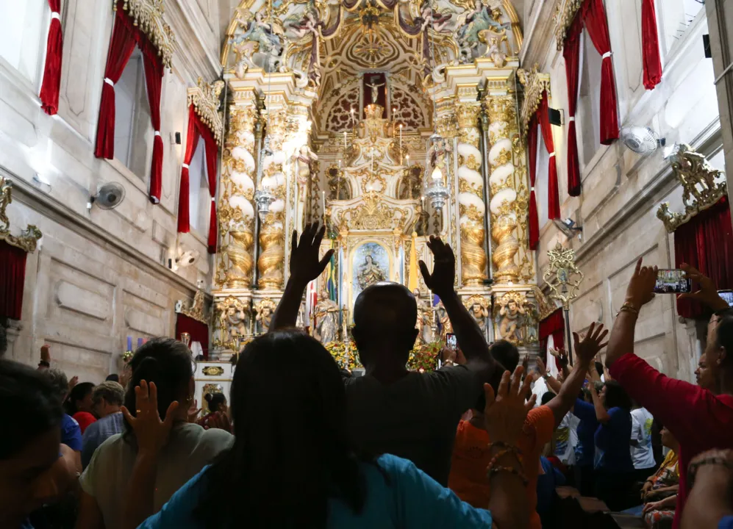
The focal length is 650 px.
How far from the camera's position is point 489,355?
2074 millimetres

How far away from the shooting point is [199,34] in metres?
13.6

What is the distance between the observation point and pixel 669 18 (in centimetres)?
738

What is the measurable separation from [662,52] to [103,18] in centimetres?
777

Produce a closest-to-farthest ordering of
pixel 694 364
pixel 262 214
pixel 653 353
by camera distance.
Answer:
pixel 694 364, pixel 653 353, pixel 262 214

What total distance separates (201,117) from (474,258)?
6670mm

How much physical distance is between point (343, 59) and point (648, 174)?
12.2 m

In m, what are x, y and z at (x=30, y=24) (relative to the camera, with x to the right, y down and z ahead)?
(-4.17, -2.98, 8.08)

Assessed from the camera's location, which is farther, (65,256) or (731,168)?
(65,256)

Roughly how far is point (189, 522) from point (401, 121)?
18.1 metres

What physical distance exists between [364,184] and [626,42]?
8.72 meters

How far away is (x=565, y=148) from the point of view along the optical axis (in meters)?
11.8

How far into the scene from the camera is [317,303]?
14.6m

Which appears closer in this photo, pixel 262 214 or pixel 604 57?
pixel 604 57

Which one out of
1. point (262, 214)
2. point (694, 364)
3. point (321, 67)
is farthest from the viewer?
point (321, 67)

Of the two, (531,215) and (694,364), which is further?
(531,215)

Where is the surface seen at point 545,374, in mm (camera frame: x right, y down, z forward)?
(969, 596, 3531)

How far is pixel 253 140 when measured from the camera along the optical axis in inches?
593

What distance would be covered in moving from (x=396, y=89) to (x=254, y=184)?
6245mm

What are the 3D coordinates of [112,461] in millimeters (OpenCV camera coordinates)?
(-737, 573, 1890)

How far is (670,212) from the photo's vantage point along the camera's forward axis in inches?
273

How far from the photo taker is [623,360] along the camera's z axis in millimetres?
2098

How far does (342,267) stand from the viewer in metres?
15.9
